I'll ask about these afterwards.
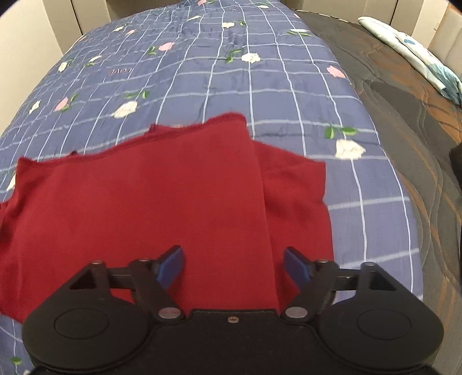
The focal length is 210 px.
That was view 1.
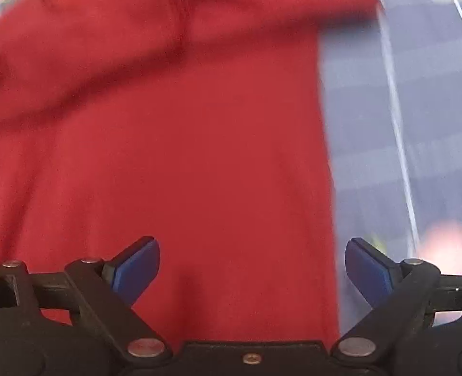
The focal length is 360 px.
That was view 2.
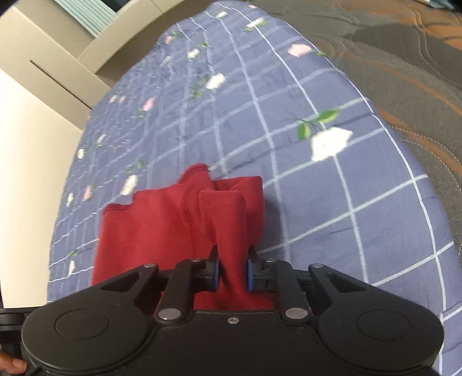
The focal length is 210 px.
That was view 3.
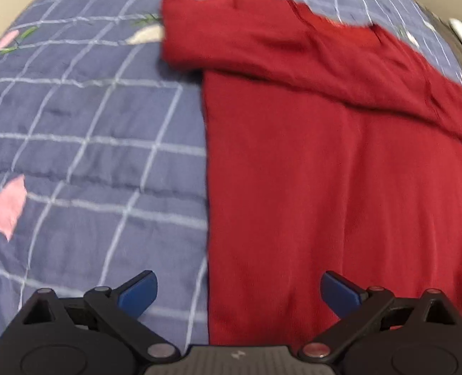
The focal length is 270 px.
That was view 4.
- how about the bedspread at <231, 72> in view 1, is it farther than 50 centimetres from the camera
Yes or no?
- no
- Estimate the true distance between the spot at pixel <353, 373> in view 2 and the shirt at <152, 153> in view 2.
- 19.3 centimetres
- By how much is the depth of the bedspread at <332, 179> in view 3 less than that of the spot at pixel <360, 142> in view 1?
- 7.1 centimetres
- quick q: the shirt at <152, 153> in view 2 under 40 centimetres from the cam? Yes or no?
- yes
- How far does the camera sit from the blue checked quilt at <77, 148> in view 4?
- 18.2 centimetres
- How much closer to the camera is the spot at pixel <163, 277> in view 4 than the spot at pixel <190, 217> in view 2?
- 4.8 centimetres
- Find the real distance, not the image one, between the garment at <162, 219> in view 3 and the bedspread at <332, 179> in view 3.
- 16.7 centimetres
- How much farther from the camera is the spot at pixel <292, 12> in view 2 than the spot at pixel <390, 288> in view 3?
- 9.9 centimetres
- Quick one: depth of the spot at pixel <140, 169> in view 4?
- 18.4 centimetres
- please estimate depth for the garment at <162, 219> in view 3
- 19.7 centimetres
